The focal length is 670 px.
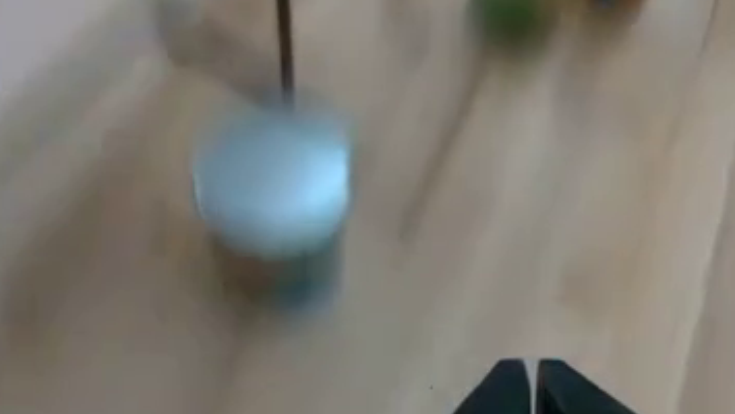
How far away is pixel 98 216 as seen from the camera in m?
0.378

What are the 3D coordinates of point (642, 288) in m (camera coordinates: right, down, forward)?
(0.167, 0.049, 0.384)

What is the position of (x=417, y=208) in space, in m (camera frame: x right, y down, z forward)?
(0.030, 0.001, 0.396)

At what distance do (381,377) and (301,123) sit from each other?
5.42 inches

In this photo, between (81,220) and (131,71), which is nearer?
(81,220)

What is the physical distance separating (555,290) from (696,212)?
11.9cm

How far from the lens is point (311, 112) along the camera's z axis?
0.419m

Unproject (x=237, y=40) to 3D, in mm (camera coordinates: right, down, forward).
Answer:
(-77, -100, 438)

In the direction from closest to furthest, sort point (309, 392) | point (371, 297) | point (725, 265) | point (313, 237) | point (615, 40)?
point (313, 237) → point (309, 392) → point (371, 297) → point (725, 265) → point (615, 40)

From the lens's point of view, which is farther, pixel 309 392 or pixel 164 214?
pixel 164 214

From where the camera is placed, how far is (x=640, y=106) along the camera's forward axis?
0.446 meters

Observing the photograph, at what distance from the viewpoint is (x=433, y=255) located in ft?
1.258

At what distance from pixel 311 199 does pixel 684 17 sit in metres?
0.357

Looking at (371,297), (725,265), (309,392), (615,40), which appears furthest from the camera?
(615,40)

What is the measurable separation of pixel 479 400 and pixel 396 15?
403 millimetres

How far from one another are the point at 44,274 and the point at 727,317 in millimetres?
383

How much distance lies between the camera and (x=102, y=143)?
398 mm

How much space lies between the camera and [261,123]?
304 millimetres

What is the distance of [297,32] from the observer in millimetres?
445

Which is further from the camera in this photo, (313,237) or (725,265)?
(725,265)

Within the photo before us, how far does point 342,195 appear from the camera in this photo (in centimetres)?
29.3

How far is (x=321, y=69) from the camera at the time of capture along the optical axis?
0.434 m

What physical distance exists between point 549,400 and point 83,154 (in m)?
0.359
